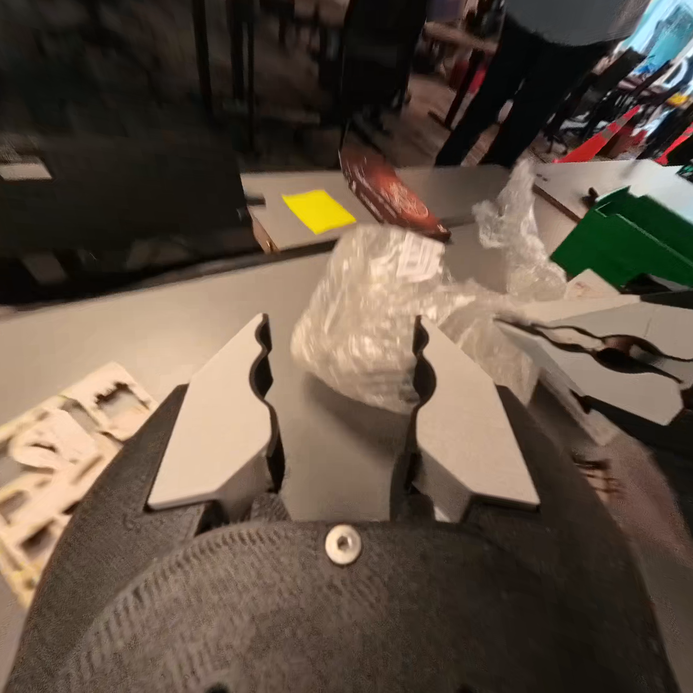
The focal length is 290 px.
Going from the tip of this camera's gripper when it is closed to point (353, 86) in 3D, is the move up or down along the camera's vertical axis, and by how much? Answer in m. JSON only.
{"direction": "up", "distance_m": 1.488}

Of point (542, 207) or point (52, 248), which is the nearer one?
point (52, 248)

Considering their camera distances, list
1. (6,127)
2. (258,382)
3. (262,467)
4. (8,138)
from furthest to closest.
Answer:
(6,127)
(8,138)
(258,382)
(262,467)

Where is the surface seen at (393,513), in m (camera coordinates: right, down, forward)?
(0.035, 0.124, 0.215)

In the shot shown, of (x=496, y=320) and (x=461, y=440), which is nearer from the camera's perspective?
(x=461, y=440)

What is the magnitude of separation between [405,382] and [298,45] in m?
4.863

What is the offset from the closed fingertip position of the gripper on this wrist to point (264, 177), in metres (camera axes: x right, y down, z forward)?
(-0.120, -0.230, 0.270)

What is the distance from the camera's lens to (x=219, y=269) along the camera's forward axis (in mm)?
304

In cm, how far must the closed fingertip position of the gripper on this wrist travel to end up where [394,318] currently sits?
4.7

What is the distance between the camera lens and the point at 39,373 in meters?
0.204

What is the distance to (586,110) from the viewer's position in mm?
3459

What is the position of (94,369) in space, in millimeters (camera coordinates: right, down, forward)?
(-186, 17, 215)

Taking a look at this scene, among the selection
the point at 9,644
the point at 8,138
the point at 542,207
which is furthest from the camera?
the point at 542,207

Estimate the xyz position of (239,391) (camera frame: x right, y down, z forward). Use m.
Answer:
(-0.032, 0.014, 0.087)

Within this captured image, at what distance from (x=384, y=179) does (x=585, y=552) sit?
1.709 feet

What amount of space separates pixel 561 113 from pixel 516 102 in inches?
136.25

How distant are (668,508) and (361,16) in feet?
7.072

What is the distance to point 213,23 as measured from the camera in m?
3.032

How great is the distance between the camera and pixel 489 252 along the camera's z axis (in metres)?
0.474

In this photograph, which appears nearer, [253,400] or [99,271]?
[253,400]

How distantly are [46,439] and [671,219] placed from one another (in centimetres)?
88.1

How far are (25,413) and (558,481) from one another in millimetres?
279

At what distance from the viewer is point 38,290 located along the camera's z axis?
0.278 m

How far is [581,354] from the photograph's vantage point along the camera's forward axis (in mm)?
160

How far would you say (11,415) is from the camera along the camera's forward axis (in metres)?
0.186

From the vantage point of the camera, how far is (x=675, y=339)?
0.483 feet

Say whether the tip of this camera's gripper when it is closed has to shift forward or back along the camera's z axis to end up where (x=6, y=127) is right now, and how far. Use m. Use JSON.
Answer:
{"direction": "forward", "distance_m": 1.184}
